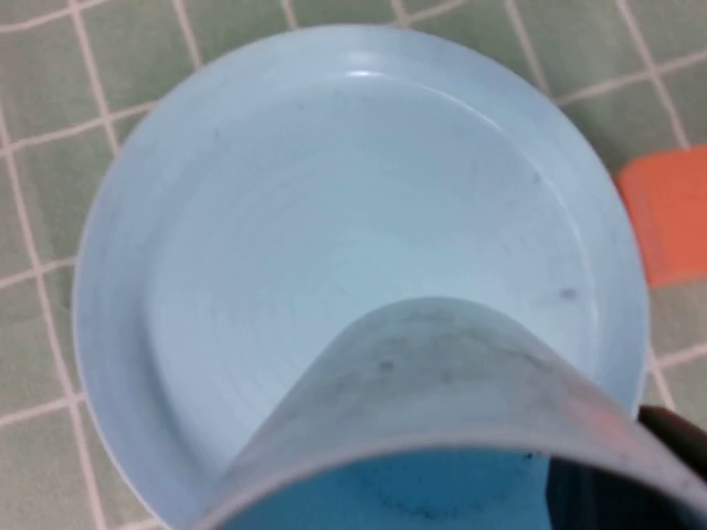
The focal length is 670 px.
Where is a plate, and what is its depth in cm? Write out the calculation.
Position in the image: (331, 198)
Edge pixels: (74, 321), (611, 182)
Size in the image = √((611 - 74)² + (321 - 182)²) = 555 px
Actual size ≈ 19.9 cm
Depth = focal length · actual size / size in the image = 670 · 19.9 / 555 = 24.0 cm
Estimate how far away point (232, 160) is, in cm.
25.7
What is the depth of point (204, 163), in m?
0.257
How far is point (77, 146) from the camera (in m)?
0.270
